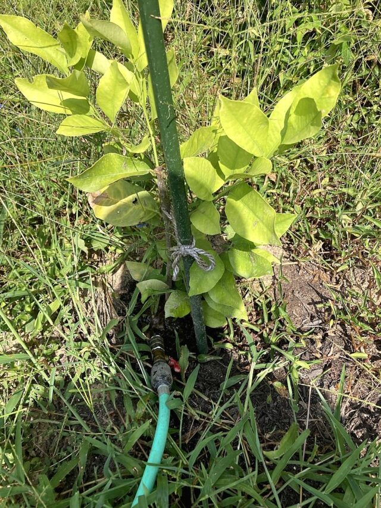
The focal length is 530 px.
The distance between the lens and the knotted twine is 76.4 cm.
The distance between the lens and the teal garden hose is 81.9 cm.
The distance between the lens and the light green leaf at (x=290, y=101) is 64.5 cm.
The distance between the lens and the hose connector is 87.3 cm.
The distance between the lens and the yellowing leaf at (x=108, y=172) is 69.5 cm.
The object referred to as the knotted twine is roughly 10.7 cm long.
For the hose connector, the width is 2.9 cm.
